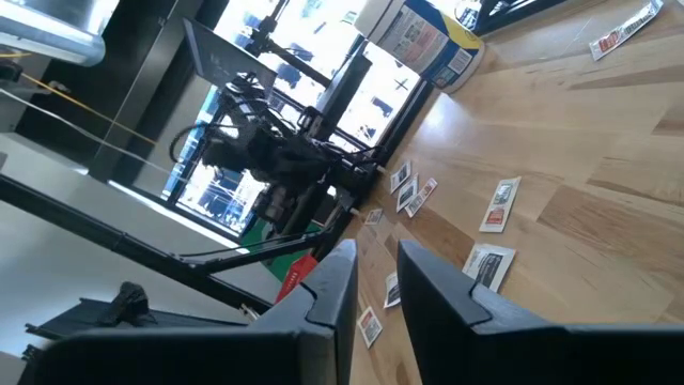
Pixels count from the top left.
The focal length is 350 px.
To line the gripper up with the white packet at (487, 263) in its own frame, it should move 117 millimeters right and 116 millimeters down.
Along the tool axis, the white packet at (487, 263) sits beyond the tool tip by 181 millimeters.
